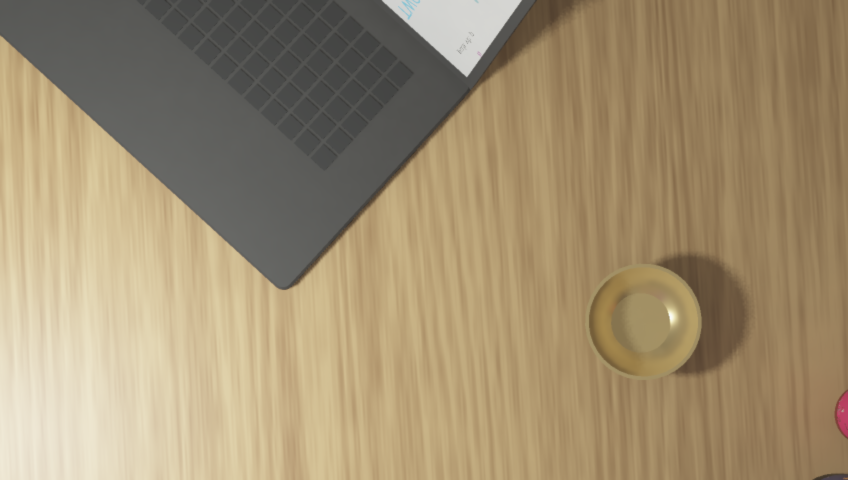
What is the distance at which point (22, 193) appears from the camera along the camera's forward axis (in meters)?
2.186

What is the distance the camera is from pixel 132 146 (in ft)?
7.139

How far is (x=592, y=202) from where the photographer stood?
218.2 cm

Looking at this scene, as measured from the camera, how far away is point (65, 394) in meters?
2.174

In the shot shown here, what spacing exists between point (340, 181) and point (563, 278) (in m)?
0.205

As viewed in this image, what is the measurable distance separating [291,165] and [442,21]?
0.580 ft

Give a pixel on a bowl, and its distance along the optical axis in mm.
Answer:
(643, 321), 2171 mm

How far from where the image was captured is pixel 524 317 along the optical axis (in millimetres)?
2176

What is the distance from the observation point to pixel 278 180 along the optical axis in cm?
217.3

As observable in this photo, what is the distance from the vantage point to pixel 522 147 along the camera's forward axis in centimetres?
218.6

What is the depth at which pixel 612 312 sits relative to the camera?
7.124ft

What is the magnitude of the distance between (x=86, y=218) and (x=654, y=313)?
0.486m

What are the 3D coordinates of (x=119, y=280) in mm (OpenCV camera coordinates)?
(-257, 34, 2180)

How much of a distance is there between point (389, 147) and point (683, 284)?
0.272m

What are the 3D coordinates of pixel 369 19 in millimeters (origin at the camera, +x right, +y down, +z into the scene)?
(-46, -186, 2182)
